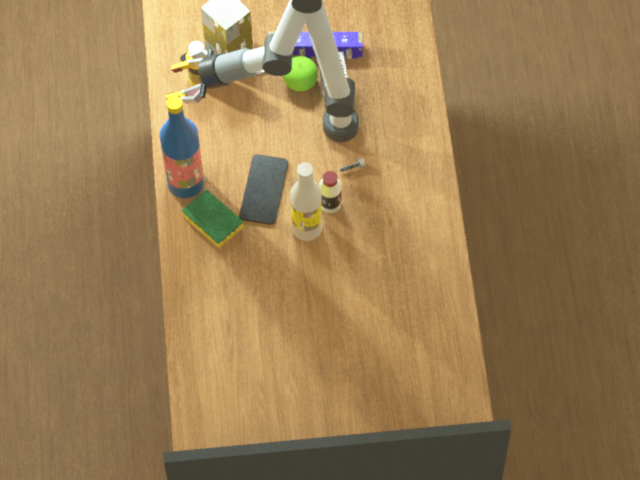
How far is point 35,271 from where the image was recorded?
497.0 cm

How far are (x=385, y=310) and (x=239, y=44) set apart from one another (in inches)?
25.31

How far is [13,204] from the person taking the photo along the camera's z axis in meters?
5.060

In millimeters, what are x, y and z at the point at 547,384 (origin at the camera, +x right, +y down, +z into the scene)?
(539, 342, 4809)

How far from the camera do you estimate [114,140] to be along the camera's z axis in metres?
5.146

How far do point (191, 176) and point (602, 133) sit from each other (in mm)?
1481

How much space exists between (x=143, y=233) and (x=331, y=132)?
102.0 cm

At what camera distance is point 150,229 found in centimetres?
502.2

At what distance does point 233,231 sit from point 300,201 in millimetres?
190

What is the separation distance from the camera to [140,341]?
4876 millimetres

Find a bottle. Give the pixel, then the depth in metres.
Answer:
(330, 192), 4.008 metres

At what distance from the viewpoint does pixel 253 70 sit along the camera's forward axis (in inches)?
154.50

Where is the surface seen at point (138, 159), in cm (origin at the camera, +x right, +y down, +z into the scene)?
(-45.7, -20.3, 511.8)

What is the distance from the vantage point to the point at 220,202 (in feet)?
13.330

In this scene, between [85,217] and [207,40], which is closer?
[207,40]

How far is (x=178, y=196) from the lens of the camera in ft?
13.432

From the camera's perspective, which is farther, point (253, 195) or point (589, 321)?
point (589, 321)

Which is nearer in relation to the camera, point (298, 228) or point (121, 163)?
point (298, 228)
